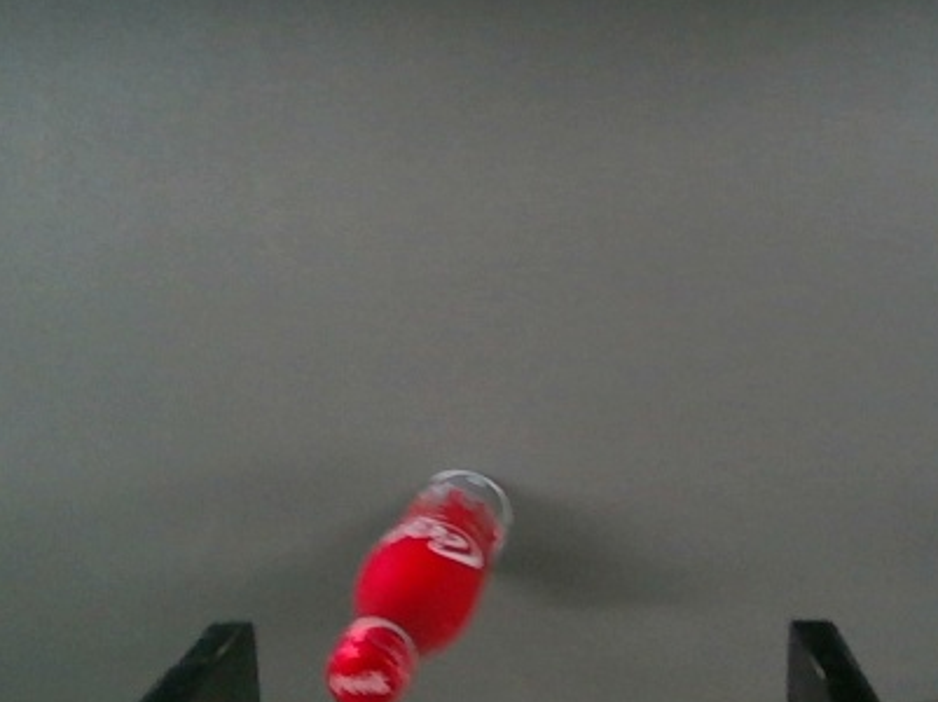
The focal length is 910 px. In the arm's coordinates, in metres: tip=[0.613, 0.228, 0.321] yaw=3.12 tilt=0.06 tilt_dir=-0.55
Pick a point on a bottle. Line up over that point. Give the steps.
Bottle: at (415, 593)
Going straight down, the gripper lands at: (588, 366)
Offset right in the image ≈ -0.067 m
Offset up in the image ≈ -0.075 m
Image right, in the arm's axes = (cos(yaw), sin(yaw)) = (cos(3.12), sin(3.12)) = (-1.000, 0.022)
Image up, in the arm's axes = (-sin(yaw), cos(yaw)) = (-0.022, -1.000)
Move = offset right · image right + offset up · image up = -0.067 · (-1.000, 0.022) + (-0.075) · (-0.022, -1.000) = (0.069, 0.074) m
Target = tip + move = (0.613, 0.228) + (0.069, 0.074) = (0.682, 0.302) m
Length of the move = √(0.069² + 0.074²) = 0.101 m
Already lined up (within 0.02 m)? 0.101 ≥ 0.02, so no
